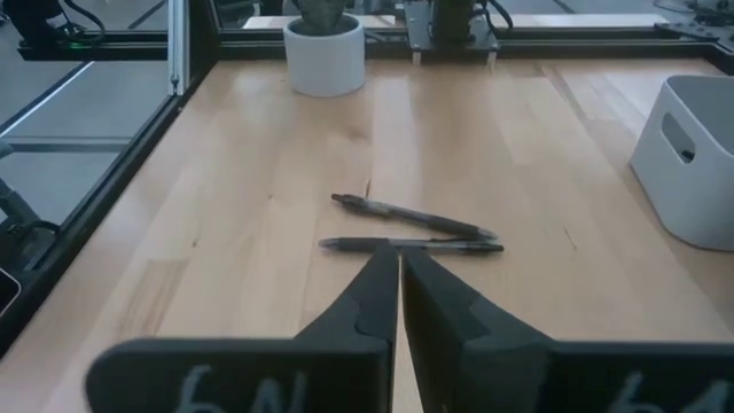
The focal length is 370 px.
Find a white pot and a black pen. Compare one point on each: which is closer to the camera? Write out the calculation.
White pot: at (325, 57), depth ≈ 44.5 cm
Black pen: at (352, 202), depth ≈ 32.6 cm
Depths: 32.6 < 44.5
Answer: black pen
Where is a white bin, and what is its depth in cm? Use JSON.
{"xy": [681, 162], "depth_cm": 29.1}
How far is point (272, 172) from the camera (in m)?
0.37
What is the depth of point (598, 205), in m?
0.33
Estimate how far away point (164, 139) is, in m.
0.41
